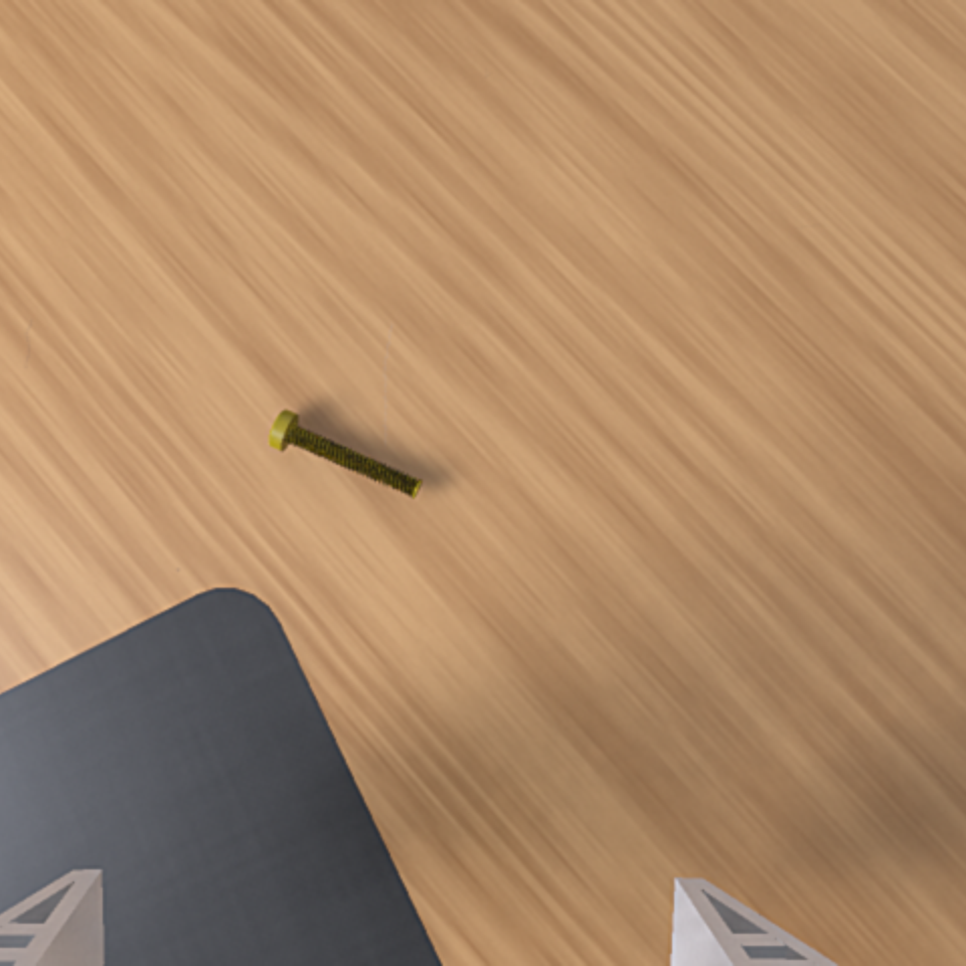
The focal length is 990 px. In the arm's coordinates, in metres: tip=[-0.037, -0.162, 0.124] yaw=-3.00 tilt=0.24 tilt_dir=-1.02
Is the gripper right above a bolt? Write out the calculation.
Bolt: pixel (339, 453)
Spot straight below the gripper: (402, 870)
Error right in the image ~ -0.012 m
Error up in the image ~ 0.073 m
Image right, in the arm's axes = (cos(yaw), sin(yaw)) = (cos(-3.00), sin(-3.00)) = (-0.990, -0.141)
Image up, in the arm's axes = (-sin(yaw), cos(yaw)) = (0.141, -0.990)
Move = error right * image right + error up * image up = -0.012 * (-0.990, -0.141) + 0.073 * (0.141, -0.990) = (0.022, -0.071) m
Goal = tip + move = (-0.037, -0.162) + (0.022, -0.071) = (-0.015, -0.233) m
Length of the move = sqrt(0.022**2 + (-0.071)**2) = 0.074 m
Lined up (within 0.02 m)? 0.074 >= 0.02, so no
